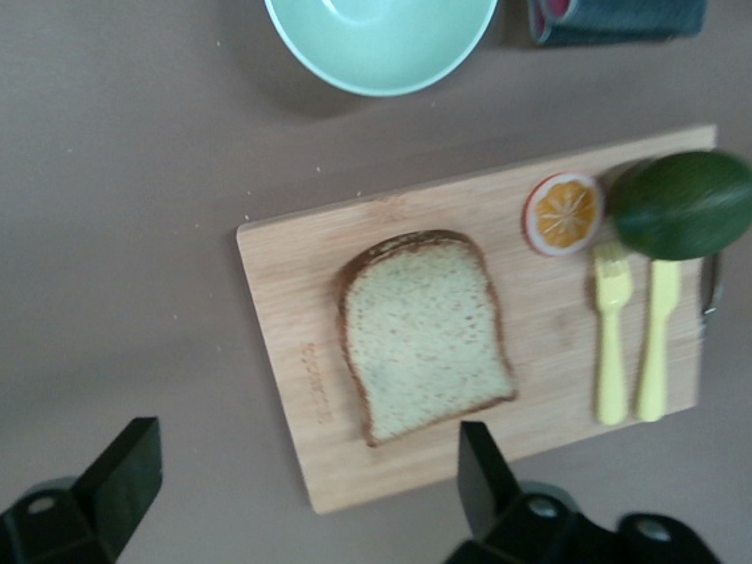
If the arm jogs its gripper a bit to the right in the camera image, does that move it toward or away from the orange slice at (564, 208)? toward
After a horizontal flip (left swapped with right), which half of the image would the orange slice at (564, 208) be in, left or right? left
